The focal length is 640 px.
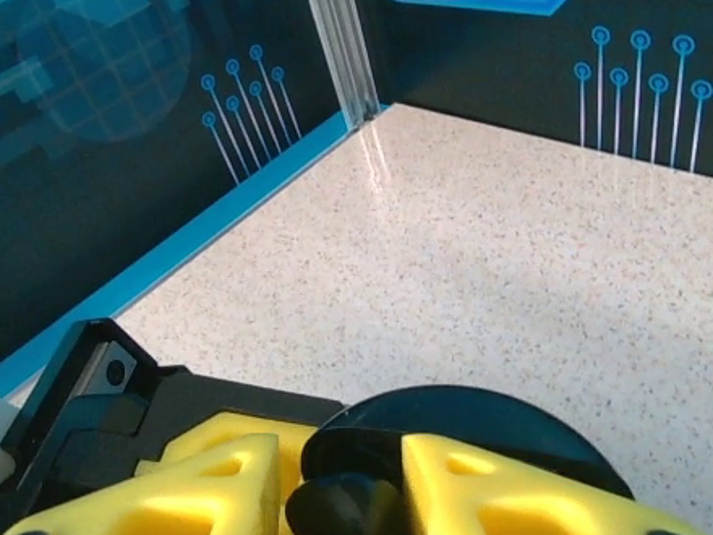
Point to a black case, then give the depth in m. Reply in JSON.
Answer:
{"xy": [461, 417], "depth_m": 0.093}

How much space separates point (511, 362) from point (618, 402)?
80mm

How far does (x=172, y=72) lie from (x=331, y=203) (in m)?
0.228

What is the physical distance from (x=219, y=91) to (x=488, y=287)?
0.396 meters

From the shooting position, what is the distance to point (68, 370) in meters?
0.138

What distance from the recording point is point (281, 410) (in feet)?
0.387

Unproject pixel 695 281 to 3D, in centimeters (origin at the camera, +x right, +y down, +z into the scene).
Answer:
(26.8, 1.0, 50.9)

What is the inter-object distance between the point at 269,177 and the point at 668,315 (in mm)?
481

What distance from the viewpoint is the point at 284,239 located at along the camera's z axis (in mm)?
677

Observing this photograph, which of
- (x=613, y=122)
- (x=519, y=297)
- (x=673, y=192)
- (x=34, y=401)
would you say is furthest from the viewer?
(x=613, y=122)

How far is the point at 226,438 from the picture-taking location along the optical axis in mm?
114

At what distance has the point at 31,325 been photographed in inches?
26.45

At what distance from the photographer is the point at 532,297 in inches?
21.15

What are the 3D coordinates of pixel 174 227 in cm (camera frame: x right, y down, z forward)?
(-21.9, -4.8, 75.5)

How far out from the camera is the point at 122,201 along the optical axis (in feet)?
2.283

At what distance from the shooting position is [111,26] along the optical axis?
0.619 metres

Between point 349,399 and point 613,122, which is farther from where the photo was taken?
point 613,122

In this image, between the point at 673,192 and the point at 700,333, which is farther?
the point at 673,192
